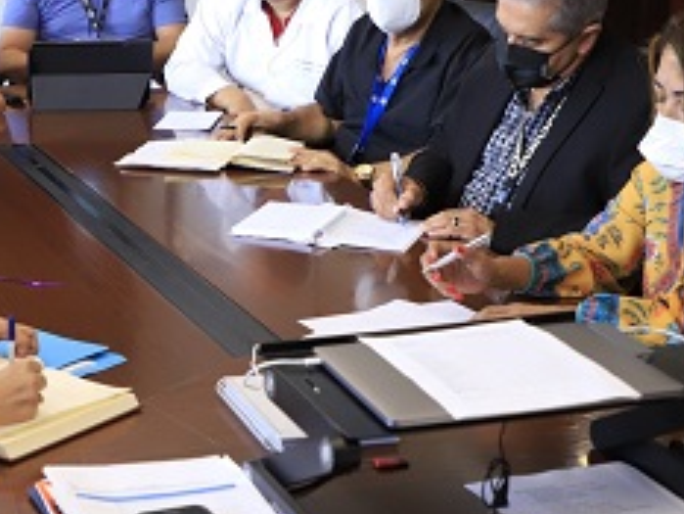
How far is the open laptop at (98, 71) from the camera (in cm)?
393.3
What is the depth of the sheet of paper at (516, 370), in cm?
151.5
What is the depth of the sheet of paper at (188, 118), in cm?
371.3
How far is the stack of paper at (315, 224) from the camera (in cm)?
269.3
